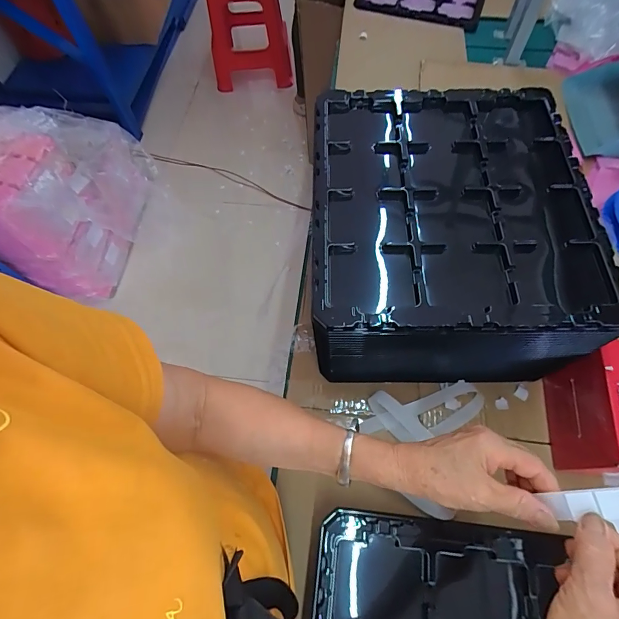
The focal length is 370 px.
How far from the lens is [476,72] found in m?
0.926

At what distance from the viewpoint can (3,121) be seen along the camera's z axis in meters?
1.118

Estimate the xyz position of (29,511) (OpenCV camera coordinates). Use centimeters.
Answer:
(-11.9, 8.7, 16.5)

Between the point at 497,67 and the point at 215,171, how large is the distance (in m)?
1.323

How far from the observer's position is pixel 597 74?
852mm

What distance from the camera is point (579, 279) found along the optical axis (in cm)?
54.5

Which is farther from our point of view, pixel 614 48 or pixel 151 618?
pixel 614 48

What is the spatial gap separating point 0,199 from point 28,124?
0.810ft

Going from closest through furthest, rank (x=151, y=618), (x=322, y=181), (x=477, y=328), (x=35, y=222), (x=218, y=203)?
(x=151, y=618), (x=477, y=328), (x=322, y=181), (x=35, y=222), (x=218, y=203)

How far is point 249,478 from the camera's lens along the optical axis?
1.404 feet

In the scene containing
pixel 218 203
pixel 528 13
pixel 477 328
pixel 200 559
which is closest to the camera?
pixel 200 559

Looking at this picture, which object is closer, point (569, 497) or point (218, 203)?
point (569, 497)

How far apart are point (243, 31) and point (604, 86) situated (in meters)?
2.132

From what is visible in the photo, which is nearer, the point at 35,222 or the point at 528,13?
the point at 528,13

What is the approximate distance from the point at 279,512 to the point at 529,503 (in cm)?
26.5

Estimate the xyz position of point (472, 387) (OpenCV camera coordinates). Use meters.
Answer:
(0.244, 0.117, 0.546)

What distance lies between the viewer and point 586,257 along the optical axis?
52.0 cm

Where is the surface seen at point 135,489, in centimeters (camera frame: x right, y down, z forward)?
(-9.4, 9.8, 20.8)

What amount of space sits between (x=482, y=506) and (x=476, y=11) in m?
1.268

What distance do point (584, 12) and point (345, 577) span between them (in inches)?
48.39

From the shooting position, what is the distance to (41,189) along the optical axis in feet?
3.742

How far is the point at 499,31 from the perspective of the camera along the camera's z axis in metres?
1.011

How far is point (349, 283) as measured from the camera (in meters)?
0.681
